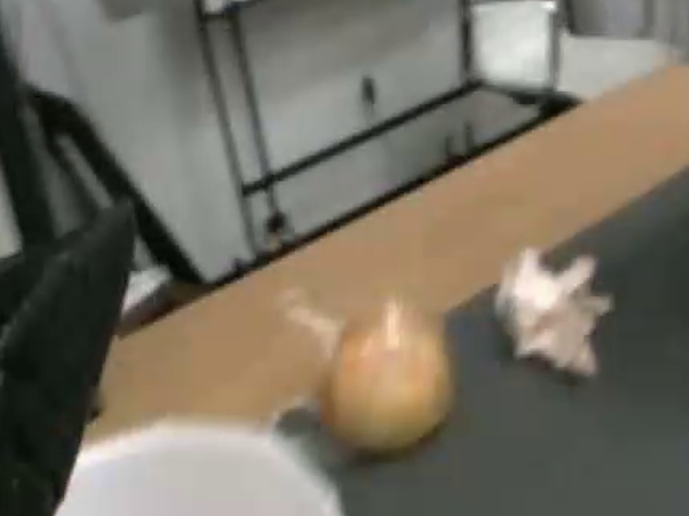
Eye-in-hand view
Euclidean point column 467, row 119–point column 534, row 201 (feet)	9
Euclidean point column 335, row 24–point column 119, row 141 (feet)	3
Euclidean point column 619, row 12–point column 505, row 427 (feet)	11
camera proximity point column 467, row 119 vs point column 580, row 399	point column 580, row 399
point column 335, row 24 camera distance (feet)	10
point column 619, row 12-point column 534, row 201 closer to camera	point column 534, row 201
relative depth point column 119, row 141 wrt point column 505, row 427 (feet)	8
